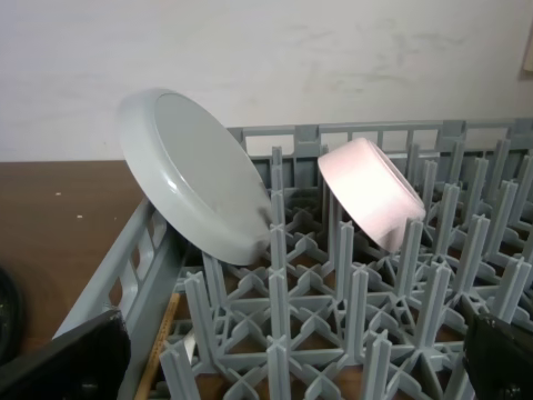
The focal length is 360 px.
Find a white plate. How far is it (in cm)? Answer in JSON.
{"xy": [191, 166], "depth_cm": 27.9}
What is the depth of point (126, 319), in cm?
23.7
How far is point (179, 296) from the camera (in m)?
0.320
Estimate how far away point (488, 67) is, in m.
0.560
